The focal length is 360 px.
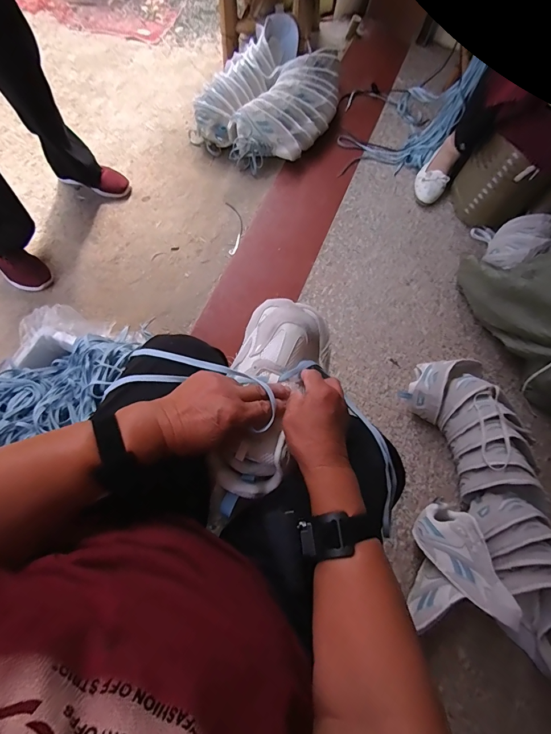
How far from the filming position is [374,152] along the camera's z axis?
115.4cm

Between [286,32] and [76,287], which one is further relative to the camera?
[286,32]

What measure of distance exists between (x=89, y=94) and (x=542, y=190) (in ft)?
4.857

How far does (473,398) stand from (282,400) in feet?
1.930

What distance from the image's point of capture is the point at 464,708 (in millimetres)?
701

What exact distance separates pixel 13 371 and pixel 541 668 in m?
1.204

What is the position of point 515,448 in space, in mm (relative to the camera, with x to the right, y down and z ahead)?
(501, 170, 745)

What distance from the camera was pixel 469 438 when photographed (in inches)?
31.24

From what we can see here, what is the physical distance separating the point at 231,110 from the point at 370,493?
3.839 feet

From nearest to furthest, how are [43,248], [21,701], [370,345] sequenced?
[21,701]
[370,345]
[43,248]

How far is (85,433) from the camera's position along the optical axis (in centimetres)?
32.7

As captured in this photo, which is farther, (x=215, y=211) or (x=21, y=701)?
(x=215, y=211)

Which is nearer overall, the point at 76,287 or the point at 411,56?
the point at 76,287

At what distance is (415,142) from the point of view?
3.786ft

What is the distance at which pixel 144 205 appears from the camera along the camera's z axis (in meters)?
1.087

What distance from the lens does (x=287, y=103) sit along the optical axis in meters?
1.026

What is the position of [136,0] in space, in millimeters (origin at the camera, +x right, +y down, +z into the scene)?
(-550, -1450, 1412)

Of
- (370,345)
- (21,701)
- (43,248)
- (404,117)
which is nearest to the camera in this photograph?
(21,701)

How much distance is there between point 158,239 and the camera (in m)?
1.038

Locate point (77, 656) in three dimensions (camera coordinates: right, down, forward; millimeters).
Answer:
(-113, 166, 204)

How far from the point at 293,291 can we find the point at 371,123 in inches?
27.11

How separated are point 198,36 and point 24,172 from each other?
0.862 meters

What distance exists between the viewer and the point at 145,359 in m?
0.447
